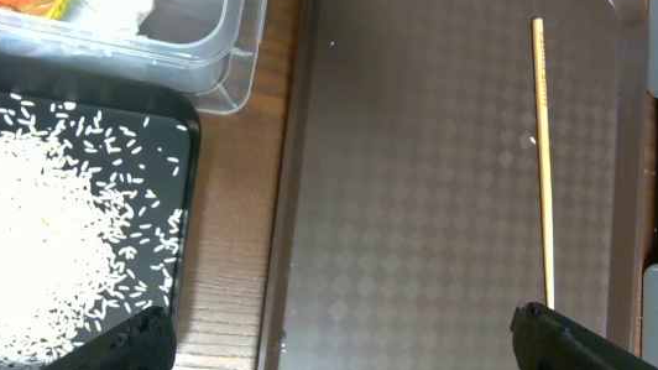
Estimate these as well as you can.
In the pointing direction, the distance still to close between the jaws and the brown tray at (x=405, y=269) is 16.6 centimetres.
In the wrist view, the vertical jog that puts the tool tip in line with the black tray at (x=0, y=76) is 2.7 centimetres up.
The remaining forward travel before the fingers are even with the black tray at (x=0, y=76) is 16.1 centimetres.
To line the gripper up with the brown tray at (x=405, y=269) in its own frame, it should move 4.7 centimetres to the right and 11.3 centimetres down.
